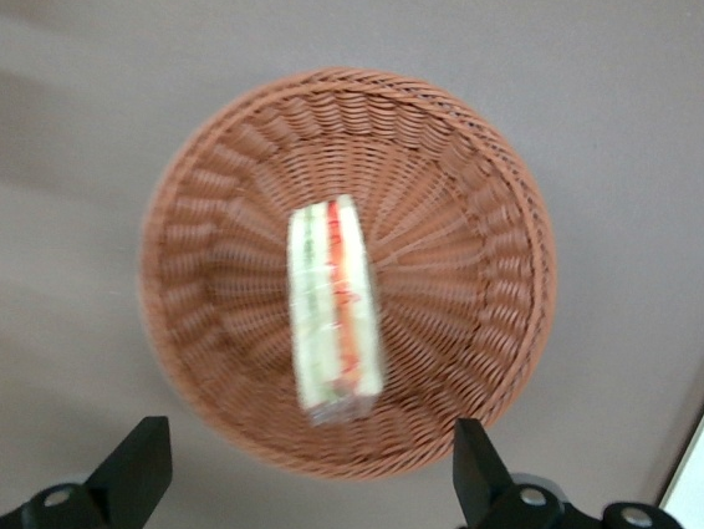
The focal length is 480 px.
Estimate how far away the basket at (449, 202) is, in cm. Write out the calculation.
Real size ~ 29.2 cm
Opposite edges: (178, 389), (516, 157)
Size in the image = sqrt((516 - 178)**2 + (389 - 157)**2) = 410 px
Depth = focal length * real size / size in the image = 480 * 29.2 / 410 = 34.2 cm
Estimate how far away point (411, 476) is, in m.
0.42
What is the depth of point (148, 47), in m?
0.37
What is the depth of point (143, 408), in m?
0.42
